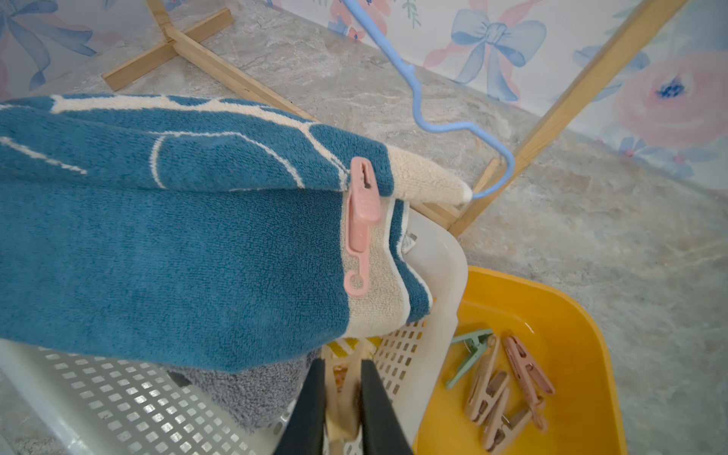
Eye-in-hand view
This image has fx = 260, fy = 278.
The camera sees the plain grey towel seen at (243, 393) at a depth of 6.9 inches.
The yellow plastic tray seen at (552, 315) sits 10.6 inches from the camera.
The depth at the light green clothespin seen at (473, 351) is 10.9 inches.
